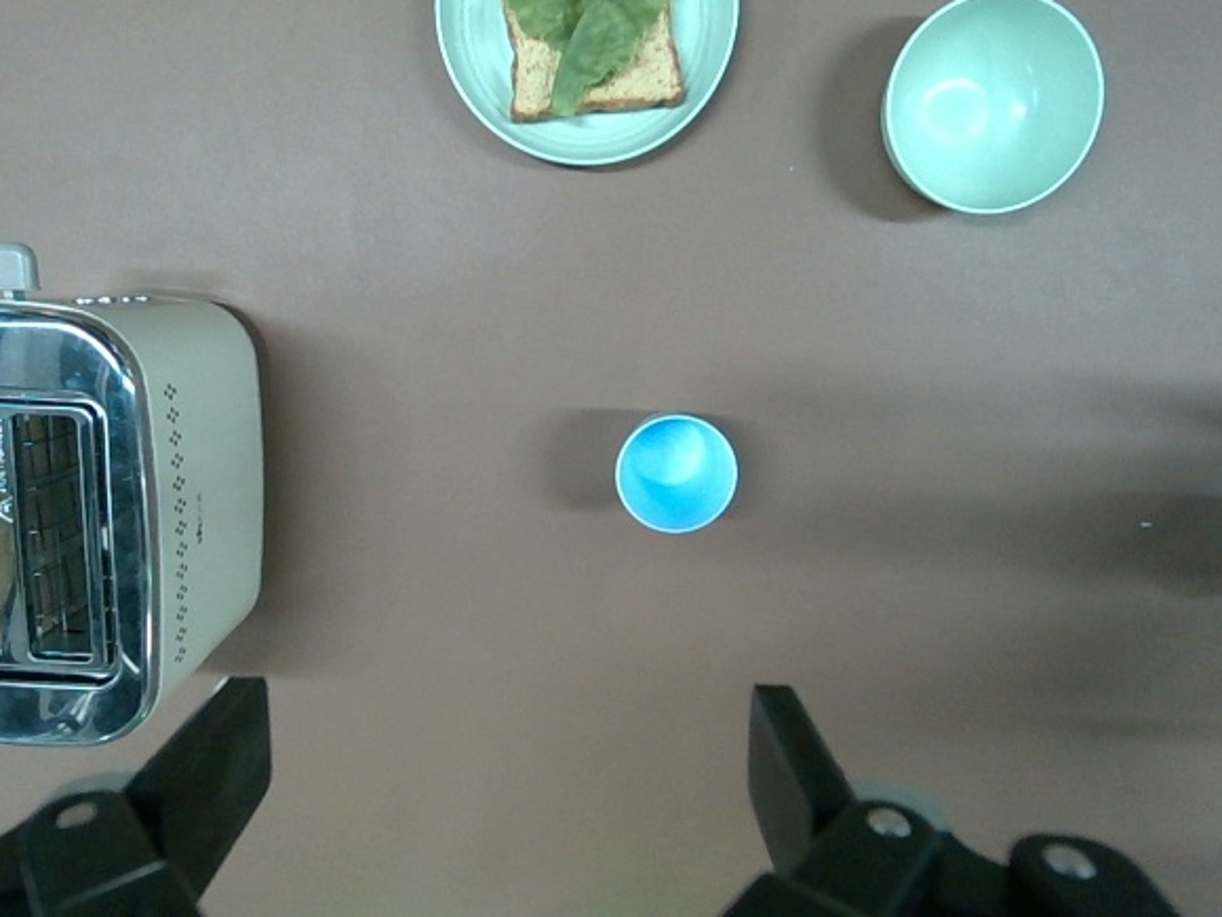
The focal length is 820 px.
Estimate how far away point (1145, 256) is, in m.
0.574
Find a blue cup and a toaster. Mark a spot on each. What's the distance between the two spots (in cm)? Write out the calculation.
Blue cup: pixel (675, 464), depth: about 59.6 cm
Toaster: pixel (108, 405), depth: about 42.6 cm
Difference in the image plane: about 32.3 cm
Depth difference = 59.6 - 42.6 = 17.0 cm
Total distance = sqrt(difference in the image plane^2 + depth difference^2) = sqrt(32.3^2 + 17.0^2) = 36.5 cm
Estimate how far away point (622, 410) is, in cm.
60.1
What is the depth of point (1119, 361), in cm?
58.7
